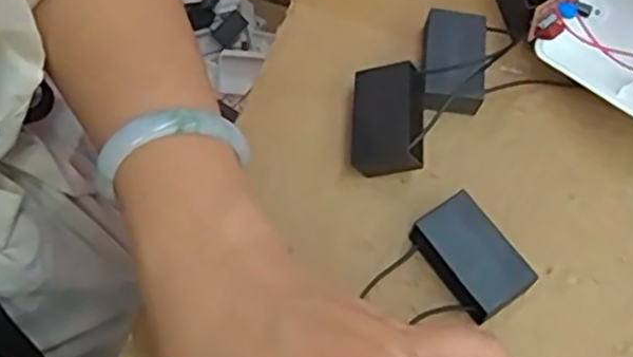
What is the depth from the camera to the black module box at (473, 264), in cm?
31.5
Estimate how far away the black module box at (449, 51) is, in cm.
35.7
